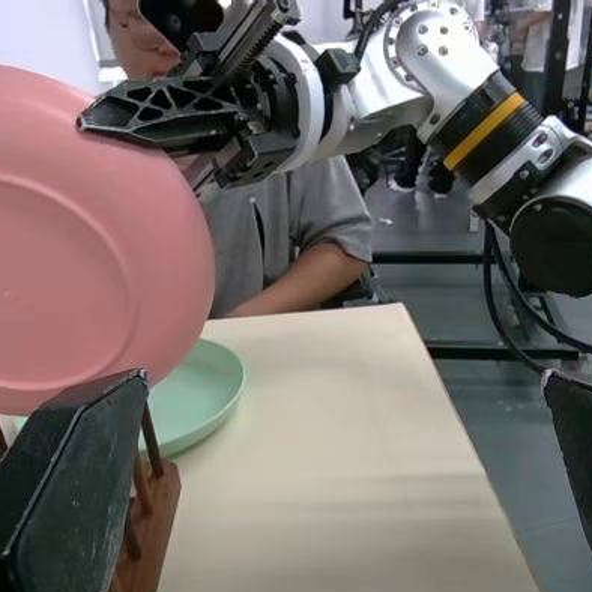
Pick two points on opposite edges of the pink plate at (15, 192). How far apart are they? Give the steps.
Real size: about 15.8 cm
Endpoints: (15, 69), (15, 412)
Size in the image = 412 - 69 = 343 px
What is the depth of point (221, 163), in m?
0.29
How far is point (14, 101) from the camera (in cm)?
23.4
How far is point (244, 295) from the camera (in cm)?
97.0
